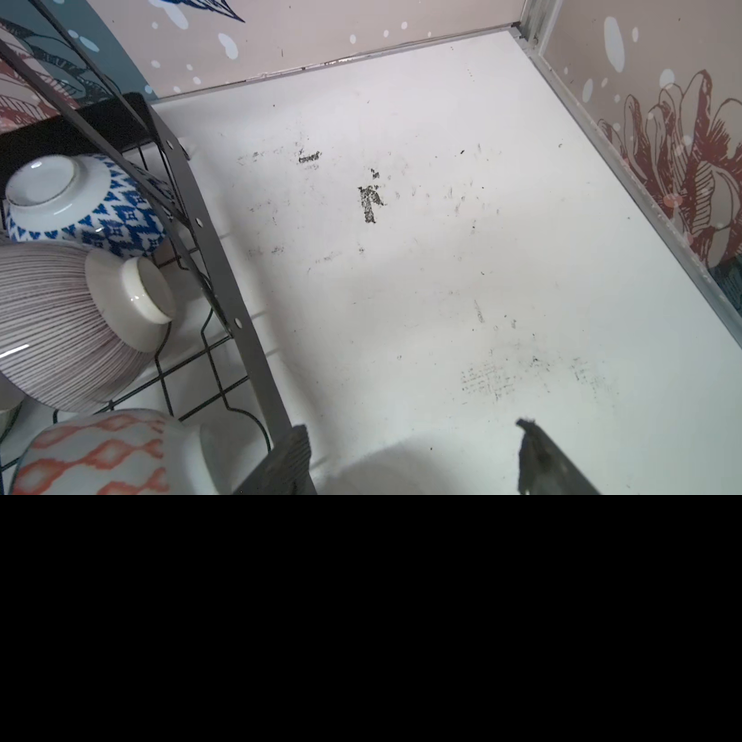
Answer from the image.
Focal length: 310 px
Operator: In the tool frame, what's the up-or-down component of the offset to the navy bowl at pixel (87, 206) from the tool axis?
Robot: 2.1 cm up.
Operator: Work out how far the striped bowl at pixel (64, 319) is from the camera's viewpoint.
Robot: 17.2 cm.
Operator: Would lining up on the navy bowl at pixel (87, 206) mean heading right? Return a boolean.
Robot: False
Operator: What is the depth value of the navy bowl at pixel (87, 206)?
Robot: 23.3 cm.
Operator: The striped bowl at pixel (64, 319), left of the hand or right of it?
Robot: Left.
